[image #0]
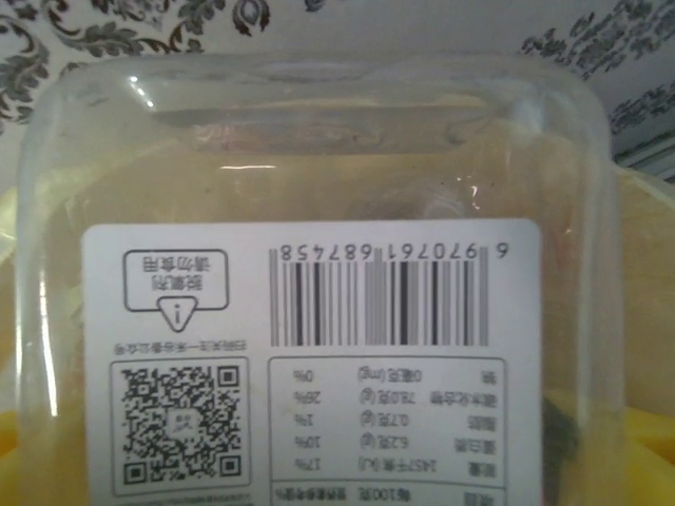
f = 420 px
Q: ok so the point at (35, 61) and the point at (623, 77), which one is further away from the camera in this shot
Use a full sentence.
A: Between the point at (35, 61) and the point at (623, 77), the greater distance from the camera belongs to the point at (623, 77).
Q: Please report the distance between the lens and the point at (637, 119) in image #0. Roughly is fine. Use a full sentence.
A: The camera sees the point at (637, 119) in image #0 at a depth of 41 cm.
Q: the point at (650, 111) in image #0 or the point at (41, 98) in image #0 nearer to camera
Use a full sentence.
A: For the point at (650, 111) in image #0 versus the point at (41, 98) in image #0, closer to the camera is the point at (41, 98) in image #0.
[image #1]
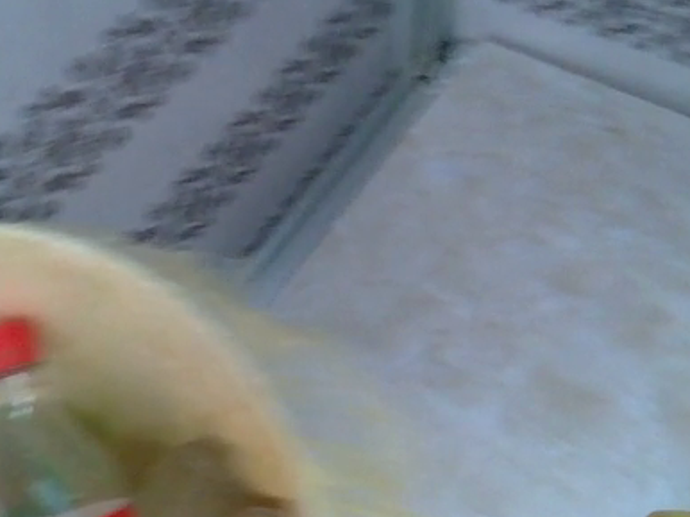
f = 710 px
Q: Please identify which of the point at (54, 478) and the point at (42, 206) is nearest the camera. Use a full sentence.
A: Of the point at (42, 206) and the point at (54, 478), the one nearer the lens is the point at (54, 478).
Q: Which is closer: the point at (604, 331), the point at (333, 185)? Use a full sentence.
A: Of the point at (604, 331) and the point at (333, 185), nearest the camera position is the point at (604, 331).
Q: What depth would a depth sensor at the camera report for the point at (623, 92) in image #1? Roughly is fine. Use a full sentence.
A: The distance from the camera to the point at (623, 92) in image #1 is 62 cm.
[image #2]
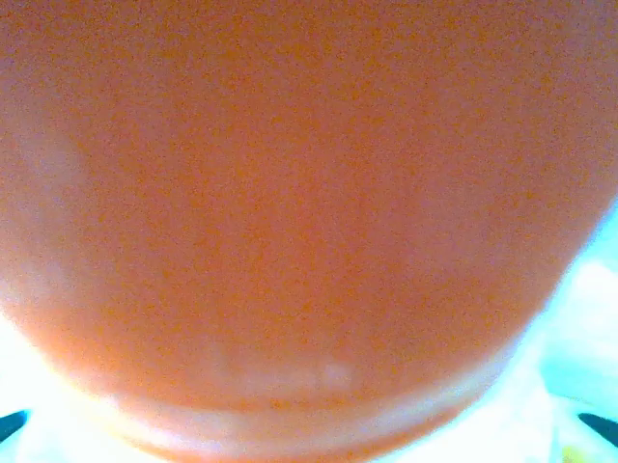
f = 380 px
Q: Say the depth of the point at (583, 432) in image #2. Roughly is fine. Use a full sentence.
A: The camera sees the point at (583, 432) in image #2 at a depth of 6 cm.
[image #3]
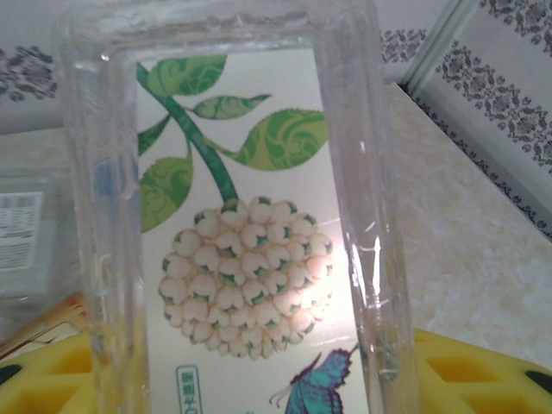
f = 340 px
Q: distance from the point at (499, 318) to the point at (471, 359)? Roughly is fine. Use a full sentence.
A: The vector from the point at (499, 318) to the point at (471, 359) has a length of 46 cm.
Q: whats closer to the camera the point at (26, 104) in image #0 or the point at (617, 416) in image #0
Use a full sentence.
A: For the point at (26, 104) in image #0 versus the point at (617, 416) in image #0, closer to the camera is the point at (617, 416) in image #0.
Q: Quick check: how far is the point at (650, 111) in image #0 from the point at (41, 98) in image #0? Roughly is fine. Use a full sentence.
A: The real-world distance between the point at (650, 111) in image #0 and the point at (41, 98) in image #0 is approximately 50 cm.
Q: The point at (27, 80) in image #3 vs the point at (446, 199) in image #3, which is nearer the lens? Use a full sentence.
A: Between the point at (446, 199) in image #3 and the point at (27, 80) in image #3, the nearer to the camera turns out to be the point at (27, 80) in image #3.
